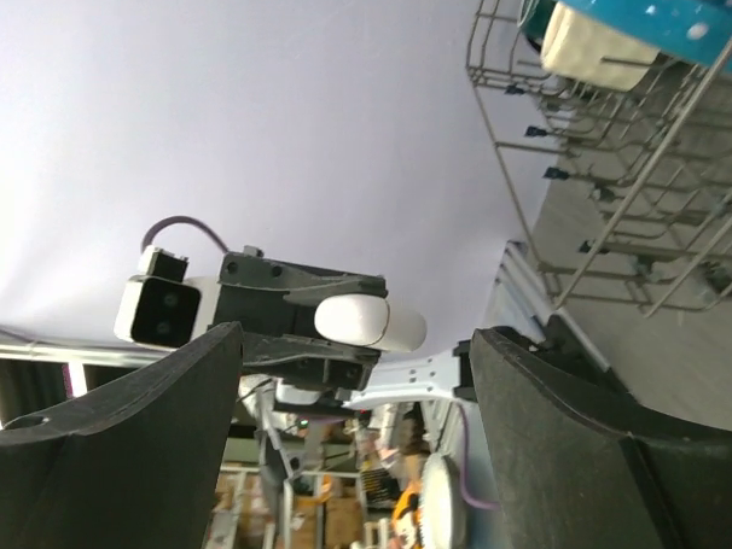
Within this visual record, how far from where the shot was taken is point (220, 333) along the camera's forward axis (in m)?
0.129

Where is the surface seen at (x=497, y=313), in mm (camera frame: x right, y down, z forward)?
(231, 68, 834)

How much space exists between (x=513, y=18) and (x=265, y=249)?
49.7 centimetres

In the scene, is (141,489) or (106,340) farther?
(106,340)

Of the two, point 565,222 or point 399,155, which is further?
point 399,155

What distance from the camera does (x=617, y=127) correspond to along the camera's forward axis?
1.745 ft

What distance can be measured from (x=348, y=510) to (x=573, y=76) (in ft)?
14.557

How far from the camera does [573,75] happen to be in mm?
453

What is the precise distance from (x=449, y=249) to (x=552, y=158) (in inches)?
8.48

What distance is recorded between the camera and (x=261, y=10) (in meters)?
0.623

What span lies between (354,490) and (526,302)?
165.76 inches

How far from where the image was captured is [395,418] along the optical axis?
4.929ft

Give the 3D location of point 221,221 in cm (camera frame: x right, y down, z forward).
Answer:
(-23.0, -8.5, 75.4)

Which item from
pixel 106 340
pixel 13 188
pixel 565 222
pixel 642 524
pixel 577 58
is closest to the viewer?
pixel 642 524

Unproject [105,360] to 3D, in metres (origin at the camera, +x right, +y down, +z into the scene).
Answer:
(-0.468, 0.154, 0.842)

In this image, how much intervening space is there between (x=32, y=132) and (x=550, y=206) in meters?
0.750

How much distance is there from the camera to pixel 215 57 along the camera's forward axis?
2.109 ft

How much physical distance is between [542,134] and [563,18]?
0.109m

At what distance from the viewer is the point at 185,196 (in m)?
0.729

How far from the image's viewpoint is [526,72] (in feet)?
2.139

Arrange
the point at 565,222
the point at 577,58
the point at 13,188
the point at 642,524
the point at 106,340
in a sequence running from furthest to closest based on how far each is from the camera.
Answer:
the point at 106,340, the point at 13,188, the point at 565,222, the point at 577,58, the point at 642,524

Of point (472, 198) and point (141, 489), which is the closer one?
point (141, 489)

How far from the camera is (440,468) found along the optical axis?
0.891m
